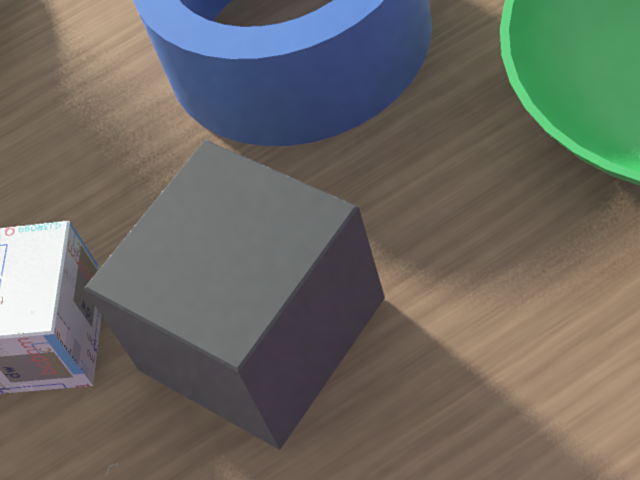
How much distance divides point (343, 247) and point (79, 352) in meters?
0.098

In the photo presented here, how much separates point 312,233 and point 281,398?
5.1 cm

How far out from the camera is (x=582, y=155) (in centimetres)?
38.1

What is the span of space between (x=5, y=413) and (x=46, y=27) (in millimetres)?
176

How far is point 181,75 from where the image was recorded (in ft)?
1.437

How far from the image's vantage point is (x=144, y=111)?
47.2cm

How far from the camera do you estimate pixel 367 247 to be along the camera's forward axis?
378mm

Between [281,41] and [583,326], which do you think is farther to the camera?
[281,41]

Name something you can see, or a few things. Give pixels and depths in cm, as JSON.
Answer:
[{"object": "box", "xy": [241, 290], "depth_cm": 35.3}]

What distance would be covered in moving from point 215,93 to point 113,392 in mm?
110

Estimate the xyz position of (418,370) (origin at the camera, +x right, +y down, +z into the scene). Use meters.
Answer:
(0.031, 0.041, 0.389)

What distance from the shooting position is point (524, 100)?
1.304ft

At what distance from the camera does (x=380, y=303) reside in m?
0.403

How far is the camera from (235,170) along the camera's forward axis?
1.238ft

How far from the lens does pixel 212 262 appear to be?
360mm

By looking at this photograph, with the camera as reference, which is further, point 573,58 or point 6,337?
point 573,58

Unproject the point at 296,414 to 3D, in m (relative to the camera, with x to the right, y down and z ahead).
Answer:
(-0.007, 0.054, 0.382)

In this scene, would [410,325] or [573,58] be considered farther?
[573,58]
